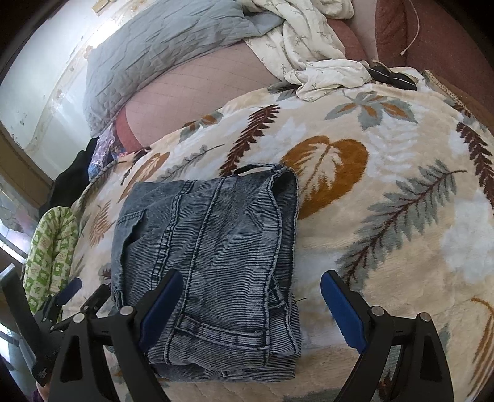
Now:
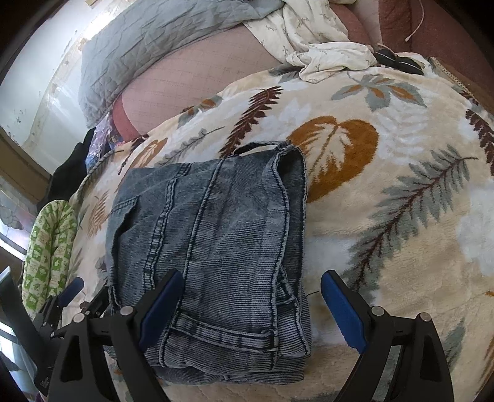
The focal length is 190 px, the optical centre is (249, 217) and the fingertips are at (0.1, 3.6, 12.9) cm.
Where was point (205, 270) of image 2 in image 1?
[207, 278]
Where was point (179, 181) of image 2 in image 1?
[183, 198]
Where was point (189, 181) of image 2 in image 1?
[192, 199]
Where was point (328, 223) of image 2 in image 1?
[317, 238]
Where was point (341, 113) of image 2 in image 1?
[334, 133]
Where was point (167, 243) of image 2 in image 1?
[172, 254]
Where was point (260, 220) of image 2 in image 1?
[255, 235]
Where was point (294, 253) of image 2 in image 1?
[284, 265]
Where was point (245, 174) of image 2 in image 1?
[243, 193]
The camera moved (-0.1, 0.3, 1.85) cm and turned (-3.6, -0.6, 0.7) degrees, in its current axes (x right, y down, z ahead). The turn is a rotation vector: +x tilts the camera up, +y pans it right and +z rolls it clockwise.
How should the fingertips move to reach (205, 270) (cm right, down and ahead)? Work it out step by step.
Same point in image 1: (207, 278)
Lens distortion: small
Corrected for the turn = (207, 278) rotated by (3.6, 0.6, -0.7) degrees = (210, 265)
Disparity in x = 210 - 205 = 5 px, too small to triangulate
Estimated depth ~ 12.0 cm
Right of the camera ~ -2.9 cm
Down from the camera ~ 3.5 cm
From the fingertips = (right, down, depth) - fingertips = (-2.9, 3.5, 12.0) - (0.1, 3.6, 12.9) = (-3.0, -0.1, -0.9) cm
Between the fingers? maybe
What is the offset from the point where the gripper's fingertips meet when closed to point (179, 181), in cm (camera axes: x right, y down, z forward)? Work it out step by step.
Same point in image 1: (183, 198)
Lens distortion: small
Corrected for the turn = (183, 198) rotated by (3.6, 0.6, -0.7) degrees = (184, 187)
Disparity in y = 187 - 181 = 6 px, too small to triangulate
Estimated depth ~ 16.0 cm
Right of the camera ~ -6.3 cm
Down from the camera ~ -3.3 cm
From the fingertips = (right, down, depth) - fingertips = (-6.3, -3.3, 16.0) - (0.1, 3.6, 12.9) = (-6.4, -6.9, 3.1) cm
Between the fingers? no
